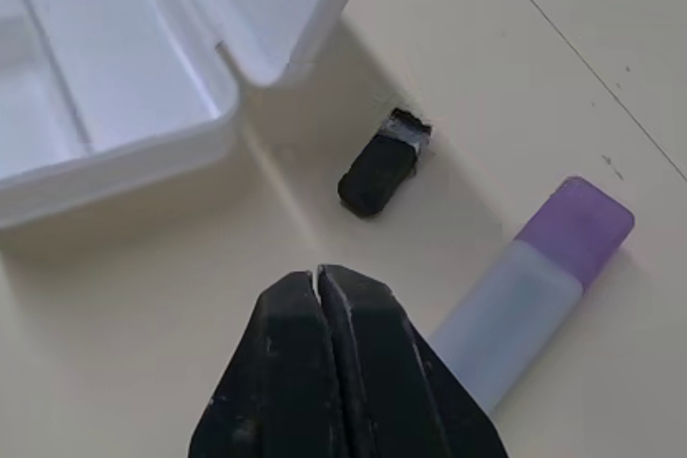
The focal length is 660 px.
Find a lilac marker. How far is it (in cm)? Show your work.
Position in the image: (501, 327)
Opposite edges: (497, 261), (565, 317)
Span in pixels = sqrt((565 - 497)^2 + (317 - 261)^2) = 88 px
Actual span: about 2.5 cm
Distance = focal length * actual span / span in pixels = 660 * 2.5 / 88 = 18.8 cm
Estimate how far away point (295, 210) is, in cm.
21.9
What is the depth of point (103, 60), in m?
0.227
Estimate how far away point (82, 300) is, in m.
0.194
